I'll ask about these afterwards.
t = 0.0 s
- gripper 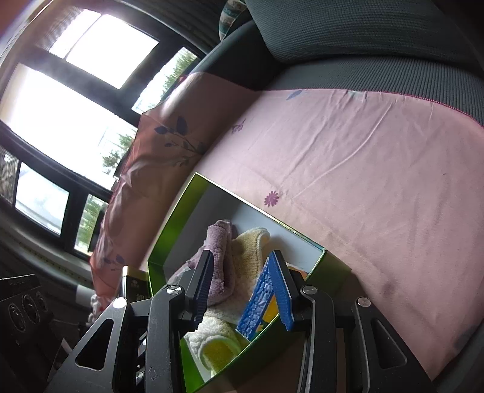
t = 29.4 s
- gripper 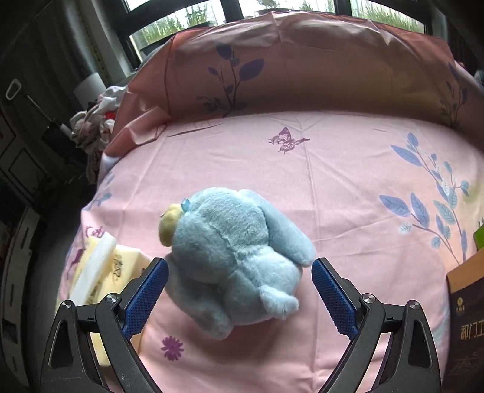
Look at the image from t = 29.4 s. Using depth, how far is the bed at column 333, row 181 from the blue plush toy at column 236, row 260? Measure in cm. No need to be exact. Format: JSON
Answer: {"value_cm": 15}
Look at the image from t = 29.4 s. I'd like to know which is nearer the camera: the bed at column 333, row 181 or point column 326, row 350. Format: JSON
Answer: {"value": "point column 326, row 350"}
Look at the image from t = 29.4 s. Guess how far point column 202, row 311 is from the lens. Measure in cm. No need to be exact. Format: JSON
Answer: {"value_cm": 10}
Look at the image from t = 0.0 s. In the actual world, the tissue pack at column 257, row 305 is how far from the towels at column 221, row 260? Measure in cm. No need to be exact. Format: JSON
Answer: {"value_cm": 6}
